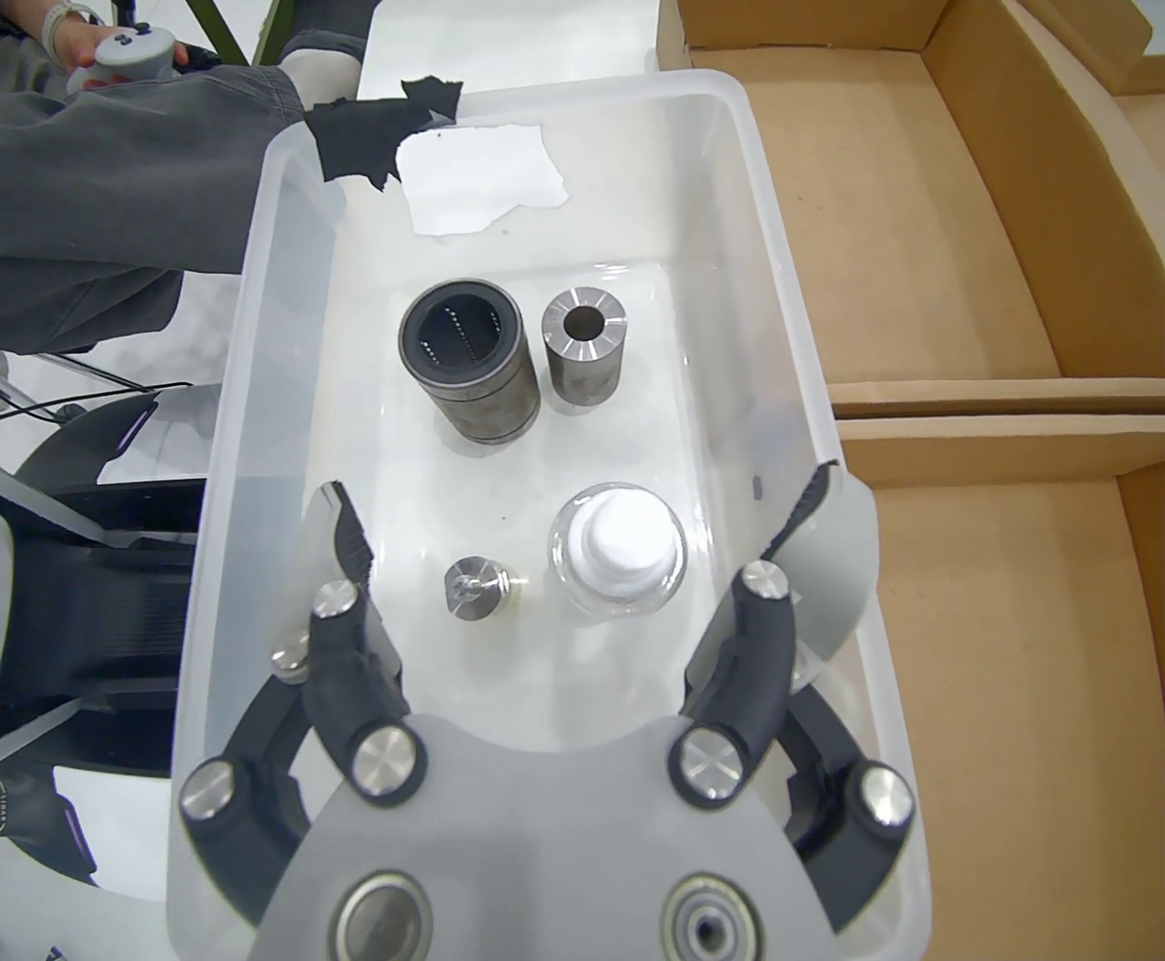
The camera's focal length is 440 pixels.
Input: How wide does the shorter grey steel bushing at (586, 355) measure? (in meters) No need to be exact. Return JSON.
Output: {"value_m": 0.03}
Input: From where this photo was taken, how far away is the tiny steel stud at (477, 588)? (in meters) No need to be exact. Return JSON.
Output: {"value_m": 0.17}
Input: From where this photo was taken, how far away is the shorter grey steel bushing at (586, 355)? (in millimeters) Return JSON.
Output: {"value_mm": 188}
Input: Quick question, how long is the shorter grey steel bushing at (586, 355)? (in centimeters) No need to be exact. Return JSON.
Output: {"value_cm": 6}
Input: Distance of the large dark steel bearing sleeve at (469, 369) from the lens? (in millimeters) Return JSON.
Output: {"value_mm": 169}
